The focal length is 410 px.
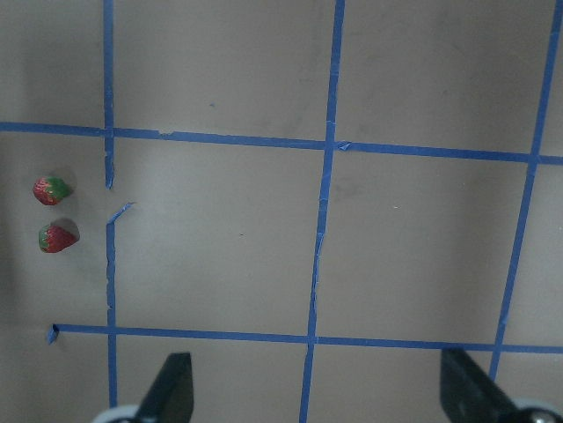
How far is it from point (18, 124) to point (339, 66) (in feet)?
1.16

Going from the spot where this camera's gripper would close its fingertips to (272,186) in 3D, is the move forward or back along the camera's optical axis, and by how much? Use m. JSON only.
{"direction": "forward", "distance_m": 0.302}

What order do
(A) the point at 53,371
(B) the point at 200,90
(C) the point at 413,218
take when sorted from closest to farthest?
(B) the point at 200,90, (C) the point at 413,218, (A) the point at 53,371

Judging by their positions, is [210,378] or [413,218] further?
[210,378]

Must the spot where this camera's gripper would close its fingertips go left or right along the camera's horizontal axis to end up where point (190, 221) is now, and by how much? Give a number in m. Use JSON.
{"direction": "left", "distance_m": 0.118}

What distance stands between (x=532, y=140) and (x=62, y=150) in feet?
1.72

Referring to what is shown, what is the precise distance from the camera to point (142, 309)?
0.49 meters

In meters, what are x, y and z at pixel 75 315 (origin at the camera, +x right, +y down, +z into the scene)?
(-0.249, 0.122, 0.489)

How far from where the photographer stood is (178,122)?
0.45m

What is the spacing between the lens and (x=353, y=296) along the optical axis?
493mm

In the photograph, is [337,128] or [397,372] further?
[397,372]

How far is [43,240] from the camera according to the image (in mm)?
439

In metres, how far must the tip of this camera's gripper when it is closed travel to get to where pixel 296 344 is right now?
0.36

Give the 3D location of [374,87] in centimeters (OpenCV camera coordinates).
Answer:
(9.9, -13.5, 44.2)

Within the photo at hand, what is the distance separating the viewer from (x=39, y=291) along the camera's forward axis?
0.48 m

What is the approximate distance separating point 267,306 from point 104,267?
197 mm

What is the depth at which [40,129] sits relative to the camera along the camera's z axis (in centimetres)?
44.4

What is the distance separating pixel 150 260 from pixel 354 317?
25.3 cm

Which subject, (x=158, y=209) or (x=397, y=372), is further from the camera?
(x=397, y=372)

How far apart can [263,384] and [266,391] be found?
0.01 meters

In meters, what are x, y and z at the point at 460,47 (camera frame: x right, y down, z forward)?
(0.190, -0.177, 0.435)

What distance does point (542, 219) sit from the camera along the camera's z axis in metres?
0.48

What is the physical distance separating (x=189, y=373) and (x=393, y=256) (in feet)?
1.24

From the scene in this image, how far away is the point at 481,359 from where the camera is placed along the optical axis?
515 millimetres

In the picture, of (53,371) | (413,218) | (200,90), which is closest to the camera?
(200,90)

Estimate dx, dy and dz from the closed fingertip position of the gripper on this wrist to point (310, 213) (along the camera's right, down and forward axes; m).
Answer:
(0.020, -0.057, 0.310)

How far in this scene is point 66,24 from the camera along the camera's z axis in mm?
422
